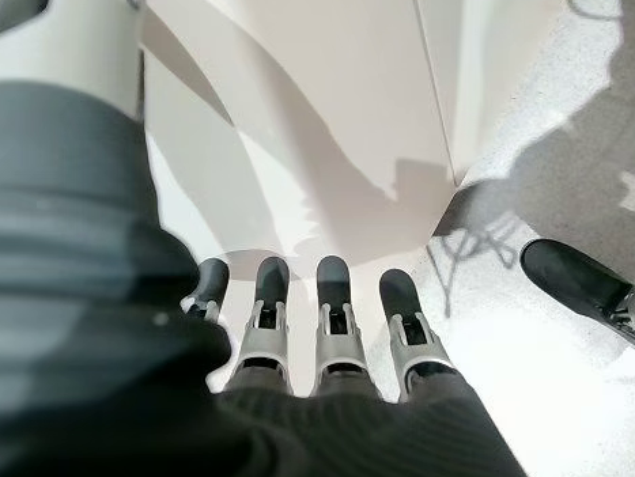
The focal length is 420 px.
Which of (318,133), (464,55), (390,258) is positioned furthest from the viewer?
(390,258)

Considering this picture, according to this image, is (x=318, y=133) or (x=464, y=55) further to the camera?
(x=464, y=55)

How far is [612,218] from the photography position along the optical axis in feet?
1.922

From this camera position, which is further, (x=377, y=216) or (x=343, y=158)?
(x=377, y=216)

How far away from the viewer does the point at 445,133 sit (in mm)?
392

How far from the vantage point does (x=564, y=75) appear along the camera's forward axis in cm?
61.3

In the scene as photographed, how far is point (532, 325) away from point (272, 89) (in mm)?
566

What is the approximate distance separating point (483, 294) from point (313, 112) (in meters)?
0.510

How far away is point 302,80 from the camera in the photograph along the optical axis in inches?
6.75

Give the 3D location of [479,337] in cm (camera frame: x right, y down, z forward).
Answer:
(21.9, 13.1, 62.5)

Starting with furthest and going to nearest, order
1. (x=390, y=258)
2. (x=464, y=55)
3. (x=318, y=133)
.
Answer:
(x=390, y=258) → (x=464, y=55) → (x=318, y=133)

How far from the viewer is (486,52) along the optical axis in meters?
0.367

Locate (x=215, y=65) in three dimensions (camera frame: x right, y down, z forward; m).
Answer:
(-0.033, -0.055, 0.129)

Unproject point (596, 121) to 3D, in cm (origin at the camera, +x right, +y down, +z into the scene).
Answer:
(37.7, -16.3, 59.9)

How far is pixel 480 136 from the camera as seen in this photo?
1.726 ft

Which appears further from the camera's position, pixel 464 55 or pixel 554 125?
pixel 554 125

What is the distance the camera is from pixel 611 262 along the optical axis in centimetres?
58.2

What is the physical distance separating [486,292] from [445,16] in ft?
1.476

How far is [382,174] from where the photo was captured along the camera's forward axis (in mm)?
312

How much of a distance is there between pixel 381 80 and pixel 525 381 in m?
0.517

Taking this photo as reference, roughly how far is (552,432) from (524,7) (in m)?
0.507

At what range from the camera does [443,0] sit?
244mm

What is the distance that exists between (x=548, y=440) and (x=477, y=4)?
54.0cm
